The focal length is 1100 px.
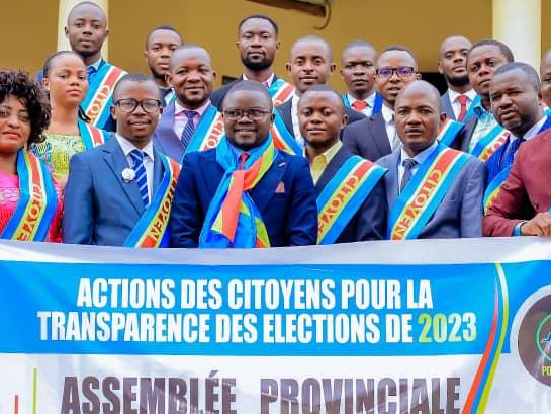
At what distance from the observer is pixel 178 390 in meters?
3.78

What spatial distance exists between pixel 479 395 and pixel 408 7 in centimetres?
727

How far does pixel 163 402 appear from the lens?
3770 millimetres

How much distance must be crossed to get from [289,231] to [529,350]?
1.03m

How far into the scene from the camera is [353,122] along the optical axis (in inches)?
225

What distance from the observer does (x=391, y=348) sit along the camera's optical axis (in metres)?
3.83

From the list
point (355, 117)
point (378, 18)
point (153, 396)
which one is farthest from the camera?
point (378, 18)

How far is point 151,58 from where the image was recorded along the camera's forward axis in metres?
6.33

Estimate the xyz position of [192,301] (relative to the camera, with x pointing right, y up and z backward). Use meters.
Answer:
(-0.29, -0.33, -3.89)

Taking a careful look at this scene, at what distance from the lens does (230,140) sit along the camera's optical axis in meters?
4.42

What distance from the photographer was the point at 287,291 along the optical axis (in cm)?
390

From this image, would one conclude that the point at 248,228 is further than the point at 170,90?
No

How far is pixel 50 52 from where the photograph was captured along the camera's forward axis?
1022 cm

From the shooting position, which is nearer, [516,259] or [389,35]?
[516,259]

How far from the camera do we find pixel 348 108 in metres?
5.80

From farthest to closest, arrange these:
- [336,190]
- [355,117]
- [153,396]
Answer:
[355,117] → [336,190] → [153,396]

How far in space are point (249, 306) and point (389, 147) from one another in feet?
6.15

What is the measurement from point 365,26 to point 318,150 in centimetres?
604

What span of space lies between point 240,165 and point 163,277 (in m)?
0.64

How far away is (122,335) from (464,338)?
1195 millimetres

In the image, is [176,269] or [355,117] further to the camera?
[355,117]

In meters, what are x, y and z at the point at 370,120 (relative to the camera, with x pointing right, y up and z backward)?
(0.49, 0.44, -5.65)

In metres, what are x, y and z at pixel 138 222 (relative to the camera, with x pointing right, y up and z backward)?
(-0.55, -0.06, -4.38)
